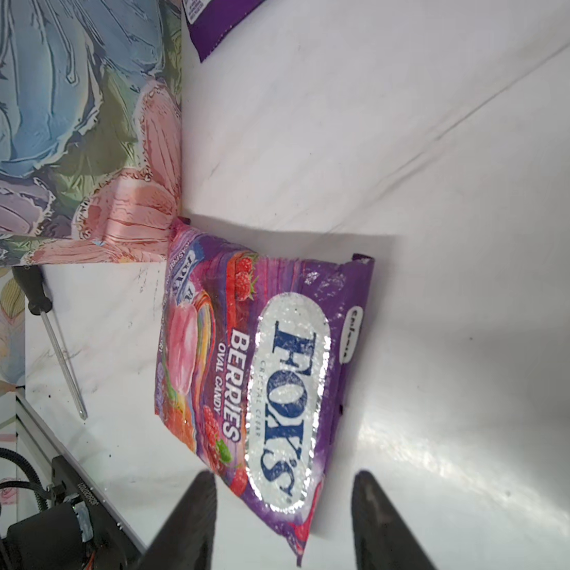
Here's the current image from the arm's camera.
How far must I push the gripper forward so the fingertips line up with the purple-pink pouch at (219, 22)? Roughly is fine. 7 inches
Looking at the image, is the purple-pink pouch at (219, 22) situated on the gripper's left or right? Left
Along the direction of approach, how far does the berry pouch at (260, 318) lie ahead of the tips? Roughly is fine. 3 inches
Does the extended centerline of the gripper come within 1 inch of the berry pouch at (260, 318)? Yes
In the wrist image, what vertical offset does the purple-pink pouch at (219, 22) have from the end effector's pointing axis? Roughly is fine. 5 inches up
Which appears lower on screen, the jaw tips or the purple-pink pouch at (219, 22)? The jaw tips
